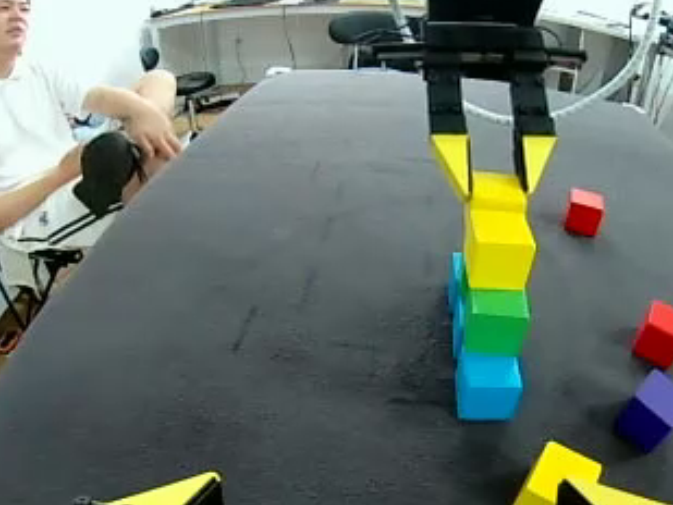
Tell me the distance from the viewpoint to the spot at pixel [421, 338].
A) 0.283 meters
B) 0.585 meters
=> A
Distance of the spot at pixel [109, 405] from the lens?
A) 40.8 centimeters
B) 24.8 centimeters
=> B
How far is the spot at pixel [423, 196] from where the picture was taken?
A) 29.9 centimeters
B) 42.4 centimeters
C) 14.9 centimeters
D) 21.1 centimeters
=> B
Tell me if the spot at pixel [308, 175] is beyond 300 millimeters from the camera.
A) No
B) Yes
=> B
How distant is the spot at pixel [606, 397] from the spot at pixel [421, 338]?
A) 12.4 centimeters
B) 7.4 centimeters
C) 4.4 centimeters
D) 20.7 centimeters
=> A
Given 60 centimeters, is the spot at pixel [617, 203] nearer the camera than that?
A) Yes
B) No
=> A
